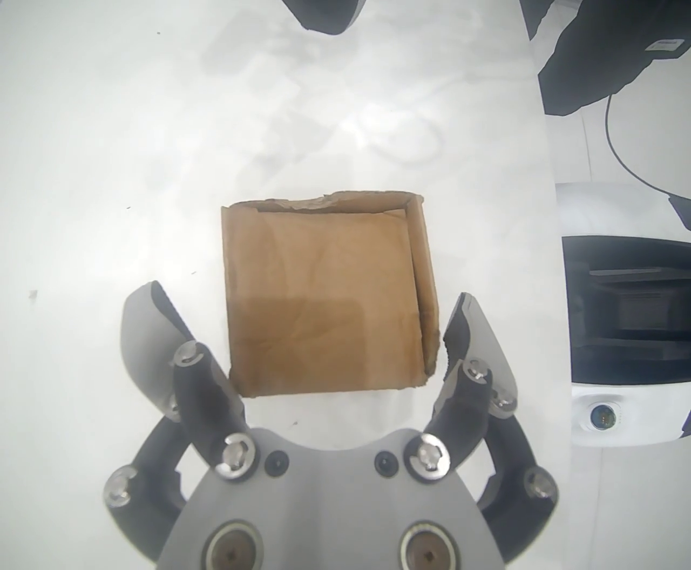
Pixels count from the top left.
The carton at column 323, row 291 is at a depth of 4.2 in.
Along the camera's viewing axis, pixel column 490, row 364 is 3.5 in out.
Comparing pixel column 593, row 473 and pixel column 243, row 182, the more distant object is pixel column 593, row 473.
Along the camera's viewing axis, pixel column 395, row 62 is 8.1 in out.
The picture puts pixel column 162, row 48 at a depth of 8.4 in.
